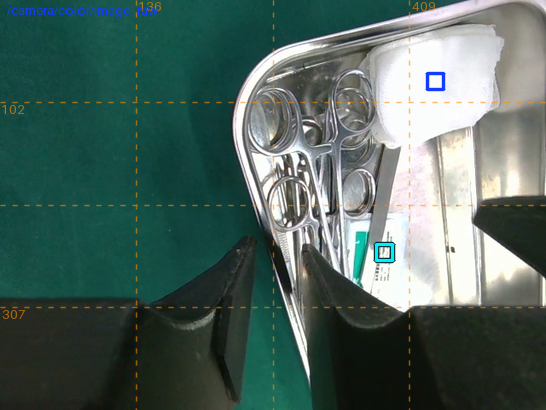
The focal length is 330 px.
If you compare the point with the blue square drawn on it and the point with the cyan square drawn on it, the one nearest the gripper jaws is the point with the cyan square drawn on it.
